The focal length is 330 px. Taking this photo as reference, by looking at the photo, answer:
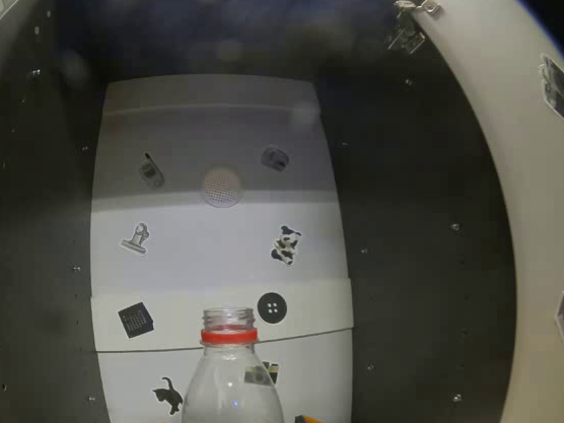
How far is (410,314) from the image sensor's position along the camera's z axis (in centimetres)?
28.8

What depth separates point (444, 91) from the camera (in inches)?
9.43

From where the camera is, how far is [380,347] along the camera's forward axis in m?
0.33

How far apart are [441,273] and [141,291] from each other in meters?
0.32

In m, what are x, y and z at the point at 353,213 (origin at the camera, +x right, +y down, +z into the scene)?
(0.094, 0.001, 0.415)

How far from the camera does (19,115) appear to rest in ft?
0.56

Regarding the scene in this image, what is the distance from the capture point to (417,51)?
261mm

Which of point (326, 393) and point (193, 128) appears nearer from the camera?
point (326, 393)

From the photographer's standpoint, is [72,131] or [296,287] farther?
[296,287]

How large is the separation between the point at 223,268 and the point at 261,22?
35.7 cm

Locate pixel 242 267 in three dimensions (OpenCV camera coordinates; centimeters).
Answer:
(-4.8, 7.8, 39.0)

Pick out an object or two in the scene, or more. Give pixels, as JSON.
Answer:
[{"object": "cabinet door", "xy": [553, 201]}]

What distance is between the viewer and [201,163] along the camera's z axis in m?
0.42

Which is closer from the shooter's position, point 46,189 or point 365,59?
point 46,189

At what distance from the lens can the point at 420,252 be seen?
11.24 inches

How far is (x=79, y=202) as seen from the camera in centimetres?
31.5

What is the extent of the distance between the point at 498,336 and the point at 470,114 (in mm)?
190

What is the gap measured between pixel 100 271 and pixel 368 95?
0.41 meters
